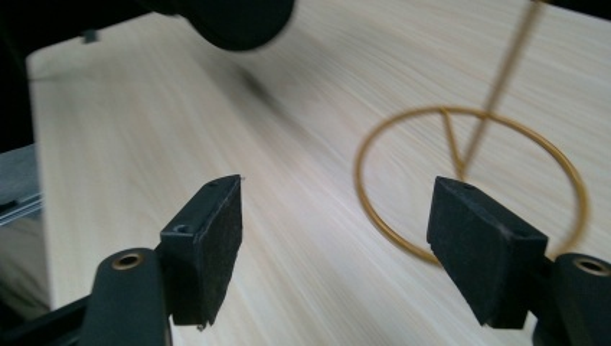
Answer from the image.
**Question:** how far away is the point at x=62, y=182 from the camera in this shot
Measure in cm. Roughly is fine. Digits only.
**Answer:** 28

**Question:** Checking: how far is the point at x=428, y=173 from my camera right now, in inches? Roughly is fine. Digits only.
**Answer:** 10

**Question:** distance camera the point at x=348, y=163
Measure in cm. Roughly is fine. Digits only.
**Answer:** 26

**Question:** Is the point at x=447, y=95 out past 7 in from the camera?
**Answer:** Yes.

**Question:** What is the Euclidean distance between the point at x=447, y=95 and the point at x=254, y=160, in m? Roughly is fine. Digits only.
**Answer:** 0.19

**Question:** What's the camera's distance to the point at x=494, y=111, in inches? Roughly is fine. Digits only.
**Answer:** 11

